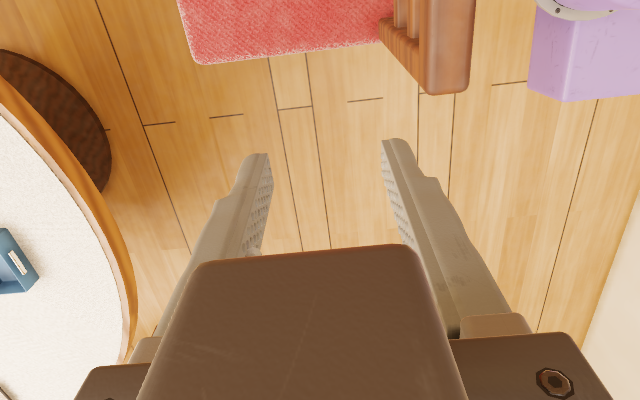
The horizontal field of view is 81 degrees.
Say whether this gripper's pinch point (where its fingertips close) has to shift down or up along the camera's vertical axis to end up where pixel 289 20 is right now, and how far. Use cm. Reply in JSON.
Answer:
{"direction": "up", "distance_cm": 35.2}

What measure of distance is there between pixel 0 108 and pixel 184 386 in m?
0.831

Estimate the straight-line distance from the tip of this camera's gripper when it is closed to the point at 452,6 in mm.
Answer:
304

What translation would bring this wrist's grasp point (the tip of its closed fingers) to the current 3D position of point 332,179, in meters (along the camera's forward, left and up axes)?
(1.385, -0.049, 0.068)

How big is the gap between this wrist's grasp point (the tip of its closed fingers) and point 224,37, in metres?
0.732

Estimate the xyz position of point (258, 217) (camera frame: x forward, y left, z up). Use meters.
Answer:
(0.135, 0.022, -0.006)

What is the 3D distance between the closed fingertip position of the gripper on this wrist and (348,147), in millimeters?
1330

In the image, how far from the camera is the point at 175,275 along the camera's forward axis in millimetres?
1826

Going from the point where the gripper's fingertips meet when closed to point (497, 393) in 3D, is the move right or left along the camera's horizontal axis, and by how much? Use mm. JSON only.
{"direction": "right", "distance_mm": 22}

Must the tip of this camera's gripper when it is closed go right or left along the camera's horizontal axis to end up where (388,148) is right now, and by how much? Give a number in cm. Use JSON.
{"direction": "right", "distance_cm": 2.5}

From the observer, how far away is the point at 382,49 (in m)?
1.293

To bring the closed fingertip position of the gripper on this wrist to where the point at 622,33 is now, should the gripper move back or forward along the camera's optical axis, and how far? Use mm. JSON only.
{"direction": "forward", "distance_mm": 277}

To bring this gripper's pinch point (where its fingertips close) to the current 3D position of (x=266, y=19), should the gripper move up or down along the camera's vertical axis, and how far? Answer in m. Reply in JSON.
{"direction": "up", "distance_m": 0.354}

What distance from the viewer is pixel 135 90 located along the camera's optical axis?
136.7 centimetres

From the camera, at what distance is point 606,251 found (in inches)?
68.66

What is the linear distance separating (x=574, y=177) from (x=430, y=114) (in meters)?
0.682

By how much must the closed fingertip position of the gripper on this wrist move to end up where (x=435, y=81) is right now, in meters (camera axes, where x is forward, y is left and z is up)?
(0.248, -0.125, 0.114)

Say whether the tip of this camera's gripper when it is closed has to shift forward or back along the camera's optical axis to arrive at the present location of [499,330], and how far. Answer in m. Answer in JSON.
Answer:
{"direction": "back", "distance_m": 0.096}

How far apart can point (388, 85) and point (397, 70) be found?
0.192ft

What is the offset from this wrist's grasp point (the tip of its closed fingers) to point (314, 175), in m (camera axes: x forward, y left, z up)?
(1.376, 0.025, 0.084)
